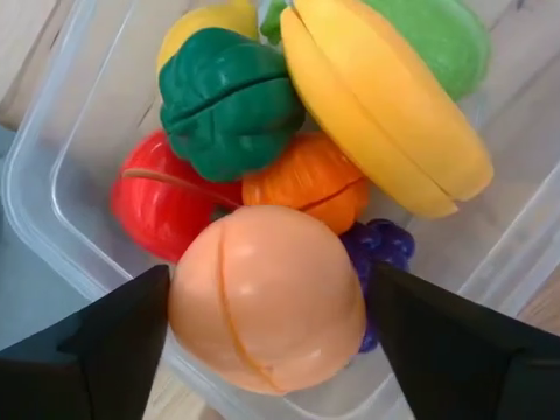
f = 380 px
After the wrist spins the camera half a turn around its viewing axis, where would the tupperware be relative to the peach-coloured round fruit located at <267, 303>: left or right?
left
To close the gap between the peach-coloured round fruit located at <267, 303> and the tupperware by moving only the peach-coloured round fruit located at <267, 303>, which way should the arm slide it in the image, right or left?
right
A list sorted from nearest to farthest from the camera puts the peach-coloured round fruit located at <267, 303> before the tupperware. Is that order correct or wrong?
correct
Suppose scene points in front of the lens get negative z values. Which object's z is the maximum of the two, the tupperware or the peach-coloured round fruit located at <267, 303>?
the peach-coloured round fruit
